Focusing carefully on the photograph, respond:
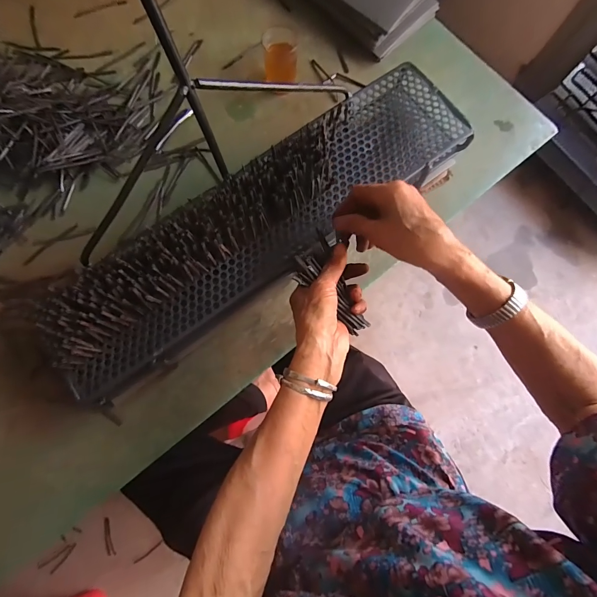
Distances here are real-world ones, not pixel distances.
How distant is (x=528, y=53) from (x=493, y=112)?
3.109 feet

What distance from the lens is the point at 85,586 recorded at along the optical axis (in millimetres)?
909

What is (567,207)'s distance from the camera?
122.7 centimetres

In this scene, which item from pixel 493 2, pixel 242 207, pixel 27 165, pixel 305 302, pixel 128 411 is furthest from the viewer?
pixel 493 2

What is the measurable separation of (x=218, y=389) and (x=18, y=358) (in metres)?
0.290

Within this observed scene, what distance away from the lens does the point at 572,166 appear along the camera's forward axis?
1.119 m

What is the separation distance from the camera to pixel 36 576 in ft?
2.956

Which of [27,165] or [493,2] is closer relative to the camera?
[27,165]

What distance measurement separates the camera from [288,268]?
17.05 inches

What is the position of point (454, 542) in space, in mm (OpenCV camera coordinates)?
(122, 191, 256)

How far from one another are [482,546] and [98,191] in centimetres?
64.2

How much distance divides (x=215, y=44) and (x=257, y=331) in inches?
20.24

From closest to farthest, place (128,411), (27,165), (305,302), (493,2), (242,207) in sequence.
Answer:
1. (305,302)
2. (242,207)
3. (128,411)
4. (27,165)
5. (493,2)

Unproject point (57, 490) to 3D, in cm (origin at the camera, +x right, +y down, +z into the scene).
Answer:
(-32.5, 25.9, 44.2)

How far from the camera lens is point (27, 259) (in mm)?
494

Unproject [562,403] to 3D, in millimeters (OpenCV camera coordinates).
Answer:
(273, 109, 340)

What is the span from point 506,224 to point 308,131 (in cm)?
111.9

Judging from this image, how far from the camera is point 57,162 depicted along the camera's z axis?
19.54 inches

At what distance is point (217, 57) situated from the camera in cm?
57.7

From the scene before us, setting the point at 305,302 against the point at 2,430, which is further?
the point at 2,430

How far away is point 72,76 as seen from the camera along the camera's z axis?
0.559 meters

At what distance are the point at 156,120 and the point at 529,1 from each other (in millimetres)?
1334

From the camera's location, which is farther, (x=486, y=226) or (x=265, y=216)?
(x=486, y=226)
